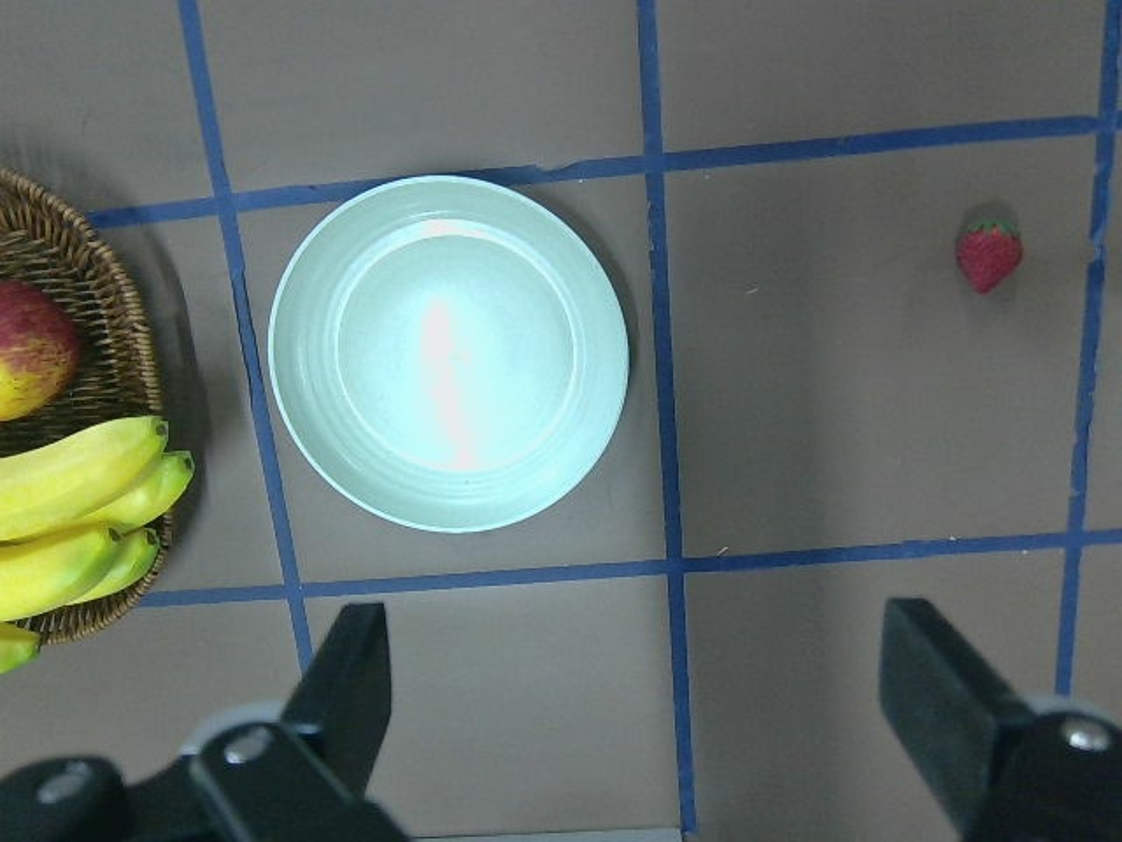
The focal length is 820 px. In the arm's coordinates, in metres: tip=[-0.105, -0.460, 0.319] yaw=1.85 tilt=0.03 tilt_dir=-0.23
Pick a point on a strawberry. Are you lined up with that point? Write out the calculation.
Strawberry: pixel (987, 249)
Where the gripper would land: (616, 362)
Offset right in the image ~ 0.191 m
Offset up in the image ~ 0.058 m
Image right, in the arm's axes = (cos(yaw), sin(yaw)) = (cos(1.85), sin(1.85)) = (-0.276, 0.961)
Image up, in the arm's axes = (-sin(yaw), cos(yaw)) = (-0.961, -0.276)
Move = offset right * image right + offset up * image up = 0.191 * (-0.276, 0.961) + 0.058 * (-0.961, -0.276) = (-0.108, 0.168) m
Target = tip + move = (-0.105, -0.460) + (-0.108, 0.168) = (-0.213, -0.292) m
Length of the move = sqrt((-0.108)**2 + 0.168**2) = 0.200 m
Lined up (within 0.02 m)? 0.200 >= 0.02, so no
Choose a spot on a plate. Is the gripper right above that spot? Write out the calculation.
Plate: pixel (449, 334)
Where the gripper would land: (616, 362)
Offset right in the image ~ -0.094 m
Offset up in the image ~ 0.016 m
Image right, in the arm's axes = (cos(yaw), sin(yaw)) = (cos(1.85), sin(1.85)) = (-0.276, 0.961)
Image up, in the arm's axes = (-sin(yaw), cos(yaw)) = (-0.961, -0.276)
Move = offset right * image right + offset up * image up = -0.094 * (-0.276, 0.961) + 0.016 * (-0.961, -0.276) = (0.011, -0.095) m
Target = tip + move = (-0.105, -0.460) + (0.011, -0.095) = (-0.094, -0.555) m
Length of the move = sqrt(0.011**2 + (-0.095)**2) = 0.096 m
Lined up (within 0.02 m)? 0.096 >= 0.02, so no
